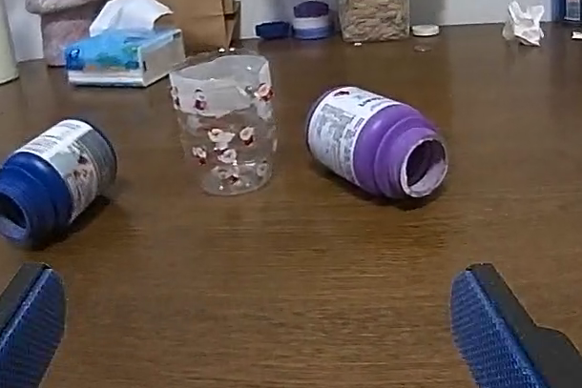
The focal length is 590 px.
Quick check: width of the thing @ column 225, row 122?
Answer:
2.6 inches
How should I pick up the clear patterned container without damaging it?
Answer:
Grip it gently around its sides, since its thin clear walls look easy to crush or crack.
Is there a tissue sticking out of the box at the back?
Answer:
Yes, a white one.
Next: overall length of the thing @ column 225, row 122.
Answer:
4.0 inches
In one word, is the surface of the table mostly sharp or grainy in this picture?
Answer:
Grainy
